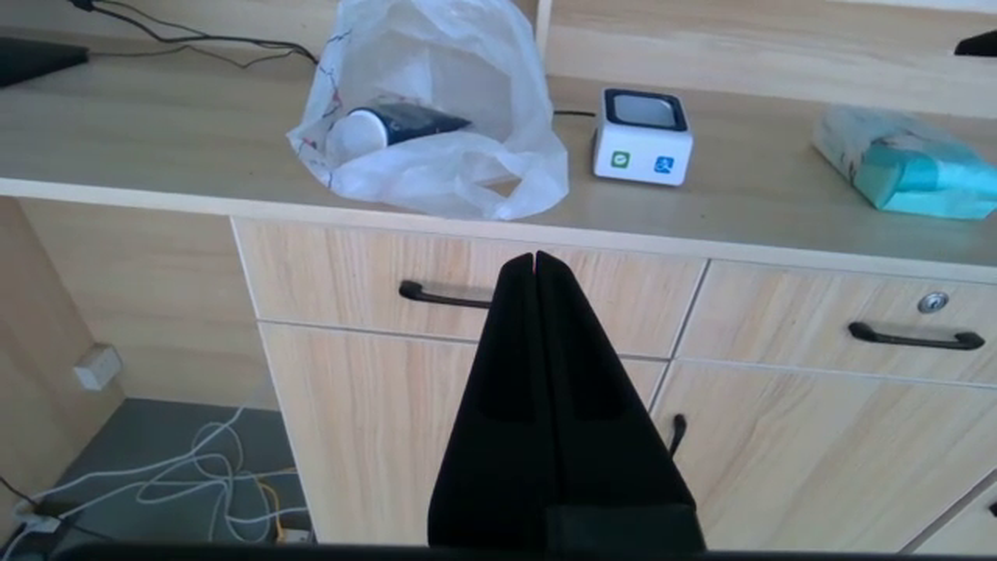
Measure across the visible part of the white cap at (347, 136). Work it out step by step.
True size ≈ 5.6 cm
Edges: (327, 144), (381, 125)
Size in pixels = √((381 - 327)² + (144 - 125)²) = 57 px
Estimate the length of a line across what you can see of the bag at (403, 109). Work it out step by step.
True size ≈ 24.3 cm
Edges: (306, 109), (552, 109)
Size in pixels = 552 - 306 = 246 px
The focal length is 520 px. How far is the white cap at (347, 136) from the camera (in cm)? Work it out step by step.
Distance = focal length · true size / size in pixels = 520 · 5.6 / 57 = 51.1 cm
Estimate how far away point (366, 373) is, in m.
0.594
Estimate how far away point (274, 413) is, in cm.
139.6
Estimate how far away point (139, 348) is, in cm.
128.3
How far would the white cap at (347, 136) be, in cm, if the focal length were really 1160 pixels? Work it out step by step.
Distance = focal length · true size / size in pixels = 1160 · 5.6 / 57 = 114.0 cm
